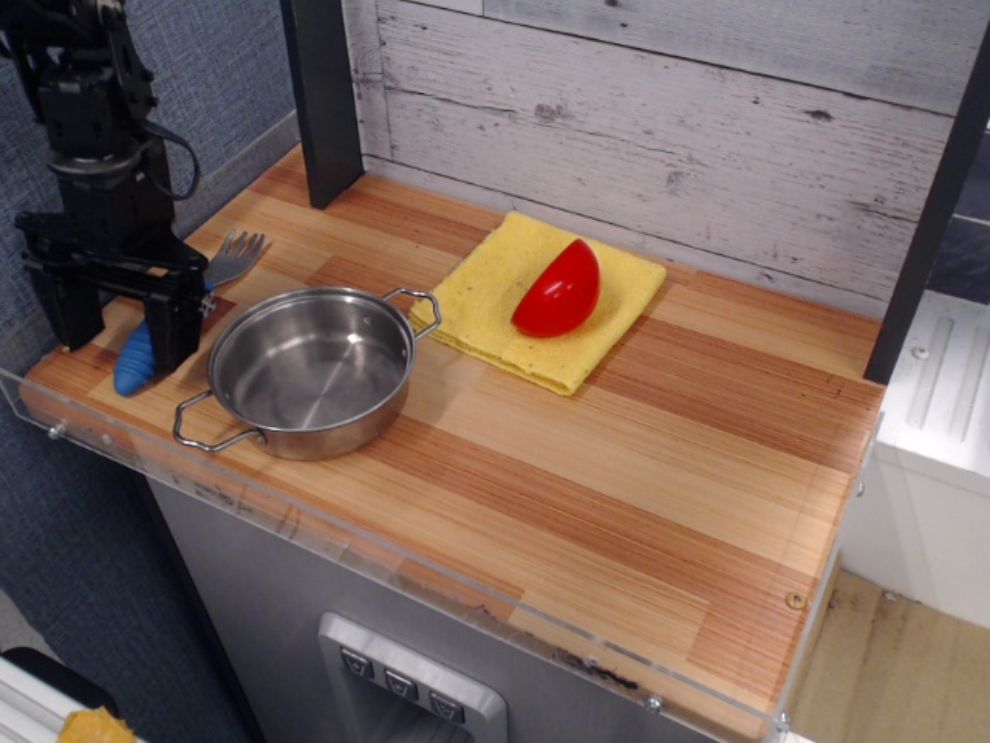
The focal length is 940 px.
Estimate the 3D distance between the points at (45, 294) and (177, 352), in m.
0.071
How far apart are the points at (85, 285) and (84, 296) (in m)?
0.020
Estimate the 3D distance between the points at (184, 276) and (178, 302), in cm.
1.3
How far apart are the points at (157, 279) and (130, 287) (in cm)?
1.3
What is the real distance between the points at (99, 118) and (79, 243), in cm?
6.7
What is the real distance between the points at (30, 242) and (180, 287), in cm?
8.4
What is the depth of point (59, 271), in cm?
45.9
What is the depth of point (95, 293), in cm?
49.0
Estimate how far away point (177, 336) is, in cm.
45.4
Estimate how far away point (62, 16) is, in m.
0.345
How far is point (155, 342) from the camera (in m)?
0.459
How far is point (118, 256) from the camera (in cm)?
43.8
